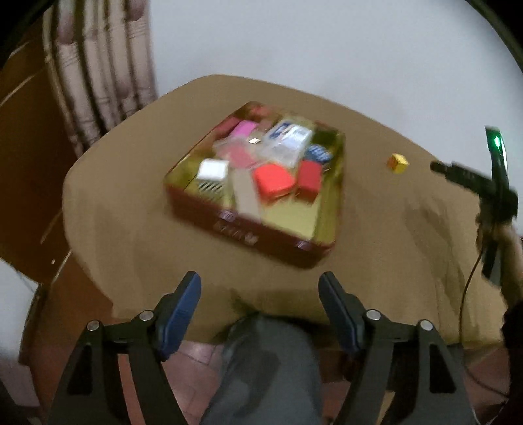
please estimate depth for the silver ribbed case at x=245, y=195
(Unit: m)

0.216

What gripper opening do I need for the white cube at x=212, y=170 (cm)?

3.4

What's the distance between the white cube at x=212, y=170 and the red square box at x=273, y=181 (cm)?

7.5

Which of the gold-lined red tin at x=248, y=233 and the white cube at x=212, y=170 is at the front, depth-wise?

gold-lined red tin

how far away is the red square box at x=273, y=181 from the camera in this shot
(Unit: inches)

9.6

